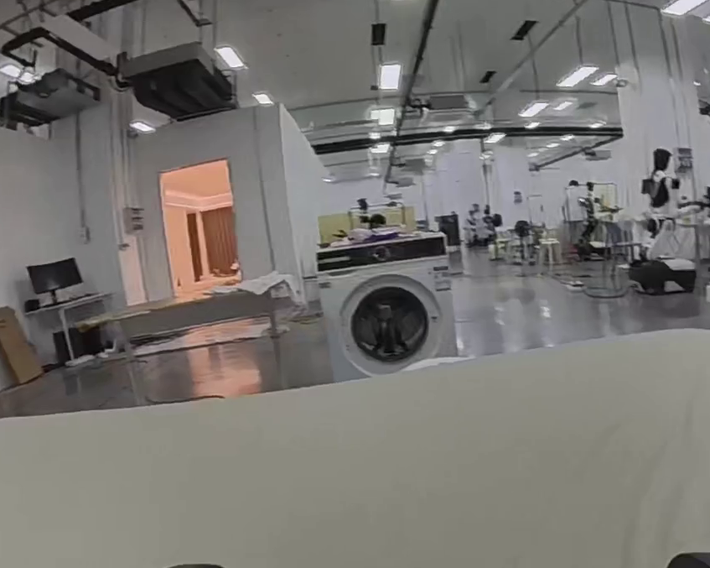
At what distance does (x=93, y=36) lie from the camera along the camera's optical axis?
4193mm

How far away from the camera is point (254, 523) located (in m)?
0.503

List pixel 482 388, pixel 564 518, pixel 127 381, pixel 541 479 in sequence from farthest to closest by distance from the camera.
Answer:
pixel 127 381
pixel 482 388
pixel 541 479
pixel 564 518

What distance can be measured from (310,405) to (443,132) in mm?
7998

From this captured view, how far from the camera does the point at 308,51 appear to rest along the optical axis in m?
9.054

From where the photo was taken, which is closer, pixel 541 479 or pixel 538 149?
pixel 541 479

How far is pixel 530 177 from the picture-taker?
784.4cm

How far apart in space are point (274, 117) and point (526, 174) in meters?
4.325

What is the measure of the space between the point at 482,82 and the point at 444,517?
9.638 metres

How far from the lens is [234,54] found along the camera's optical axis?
862.0 cm

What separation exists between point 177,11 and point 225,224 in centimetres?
387.8

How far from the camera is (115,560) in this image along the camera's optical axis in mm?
450

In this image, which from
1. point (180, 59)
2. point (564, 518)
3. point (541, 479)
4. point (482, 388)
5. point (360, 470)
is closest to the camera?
point (564, 518)

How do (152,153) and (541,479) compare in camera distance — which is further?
(152,153)

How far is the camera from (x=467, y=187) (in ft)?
26.473

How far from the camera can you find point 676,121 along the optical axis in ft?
19.360

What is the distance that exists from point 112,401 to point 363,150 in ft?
20.742

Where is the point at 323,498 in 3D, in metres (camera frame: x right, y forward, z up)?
(-0.045, 0.539, -0.256)

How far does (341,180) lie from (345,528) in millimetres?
8315

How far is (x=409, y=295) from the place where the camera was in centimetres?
218.5

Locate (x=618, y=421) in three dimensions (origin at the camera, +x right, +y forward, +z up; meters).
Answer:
(0.369, 0.581, -0.192)

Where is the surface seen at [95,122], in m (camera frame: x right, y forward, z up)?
(-3.822, 6.188, 2.377)
